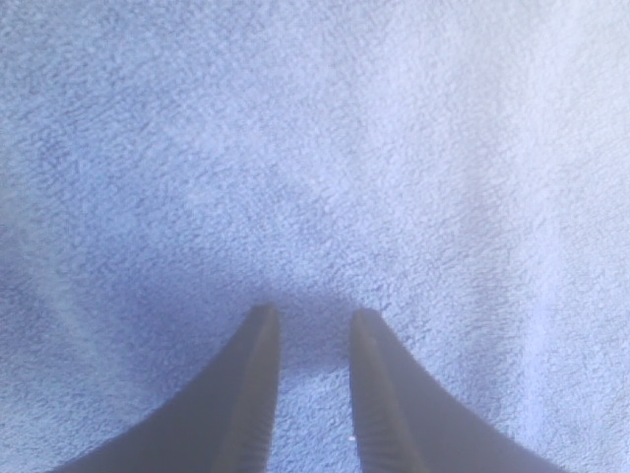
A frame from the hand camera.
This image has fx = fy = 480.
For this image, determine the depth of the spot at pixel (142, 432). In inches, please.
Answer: I'd estimate 2.6 inches.
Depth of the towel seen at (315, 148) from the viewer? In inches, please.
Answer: About 4.1 inches from the camera.
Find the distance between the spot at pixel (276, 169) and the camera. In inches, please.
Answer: Roughly 4.1 inches from the viewpoint.
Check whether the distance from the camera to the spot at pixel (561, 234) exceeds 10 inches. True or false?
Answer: false
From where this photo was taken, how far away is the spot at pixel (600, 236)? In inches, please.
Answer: Approximately 4.7 inches.
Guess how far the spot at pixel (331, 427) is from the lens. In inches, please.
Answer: Around 5.1 inches.
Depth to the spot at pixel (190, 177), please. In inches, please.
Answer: Close to 4.0 inches.
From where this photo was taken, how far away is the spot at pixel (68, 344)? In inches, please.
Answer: 4.3 inches from the camera.
